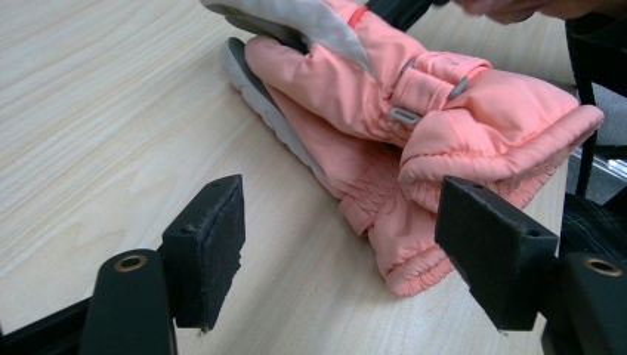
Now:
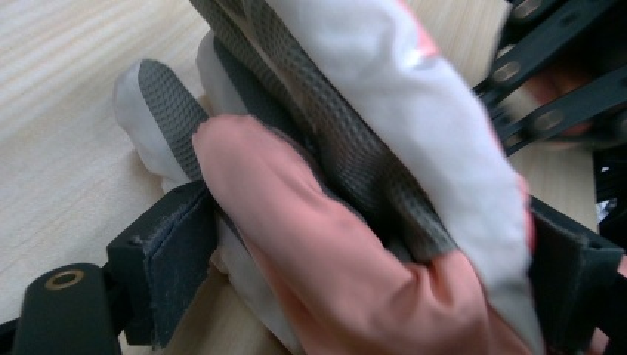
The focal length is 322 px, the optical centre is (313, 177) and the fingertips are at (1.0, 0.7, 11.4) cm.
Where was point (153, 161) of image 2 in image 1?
[236, 81]
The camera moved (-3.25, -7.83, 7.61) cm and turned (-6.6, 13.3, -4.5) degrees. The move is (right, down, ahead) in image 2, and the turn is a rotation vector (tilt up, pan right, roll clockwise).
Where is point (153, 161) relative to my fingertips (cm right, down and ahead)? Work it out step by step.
In image 1: (236, 81)
Lens distortion: small
Without the rotation = (236, 81) rotated by (6.6, -13.3, 4.5) degrees = (156, 18)
Shift in y = 18 - 161 = -143 px
Pixels from centre = 18 - 177 = -159 px
Depth = (focal length * move down - pixels from centre * move ahead) / shift = (322 * (-7.83) - (-159) * 7.61) / (-143) = (-2521.26 - (-1209.99)) / (-143) = -1311.27 / (-143) = 9.2 cm
Right of the camera = (x - centre x) * depth / focal length = (153 - 313) * 9.2 / 322 = -4.6 cm
Down from the camera = (y - centre y) * depth / focal length = (161 - 177) * 9.2 / 322 = -0.5 cm
Offset = (right, down, depth) - fingertips = (-4.6, -0.5, 9.2) - (1.0, 0.7, 11.4) = (-5.6, -1.2, -2.2) cm
Between the fingers? no
